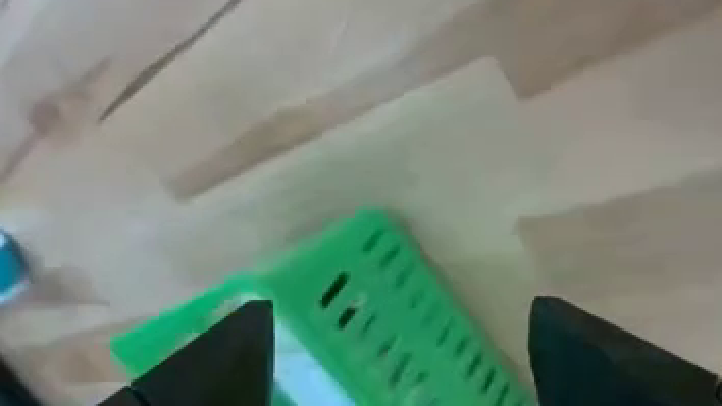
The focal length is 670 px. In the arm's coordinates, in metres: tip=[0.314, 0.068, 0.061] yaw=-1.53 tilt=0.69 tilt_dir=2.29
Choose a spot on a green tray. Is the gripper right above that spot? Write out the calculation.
Green tray: at (366, 309)
Spot straight below the gripper: (565, 121)
Gap right in the picture ~ -0.030 m
Gap up in the picture ~ -0.048 m
Picture right, in the arm's axes = (cos(yaw), sin(yaw)) = (cos(-1.53), sin(-1.53)) = (0.041, -0.999)
Picture up, in the arm's axes = (-sin(yaw), cos(yaw)) = (0.999, 0.041)
Move = gap right * picture right + gap up * picture up = -0.030 * (0.041, -0.999) + (-0.048) * (0.999, 0.041) = (-0.049, 0.028) m
Goal = tip + move = (0.314, 0.068) + (-0.049, 0.028) = (0.265, 0.096) m
Length of the move = sqrt((-0.049)**2 + 0.028**2) = 0.056 m
Lined up (within 0.02 m)? 0.056 >= 0.02, so no
